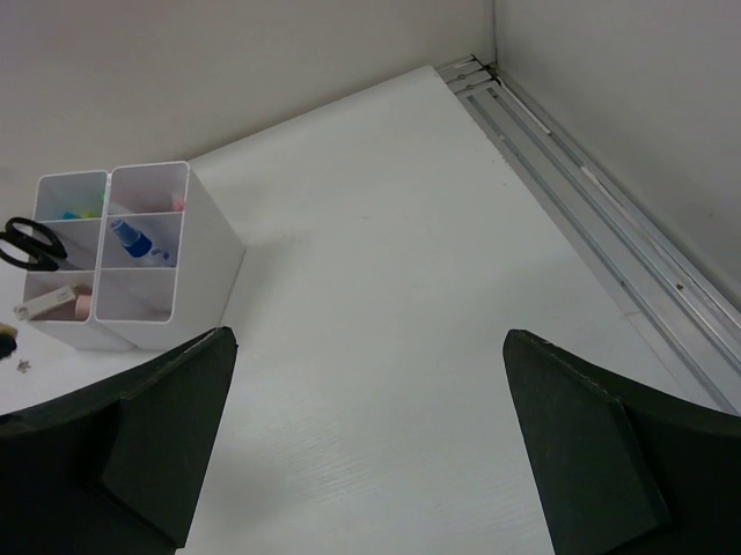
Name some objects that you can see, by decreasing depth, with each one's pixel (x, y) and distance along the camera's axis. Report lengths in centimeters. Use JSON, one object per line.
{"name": "white compartment organizer", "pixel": [148, 309], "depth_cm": 50.7}
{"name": "black scissors", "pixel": [51, 256], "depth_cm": 47.1}
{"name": "pink cylindrical object", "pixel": [83, 301], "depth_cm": 46.5}
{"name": "blue bottle", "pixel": [133, 241], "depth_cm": 42.8}

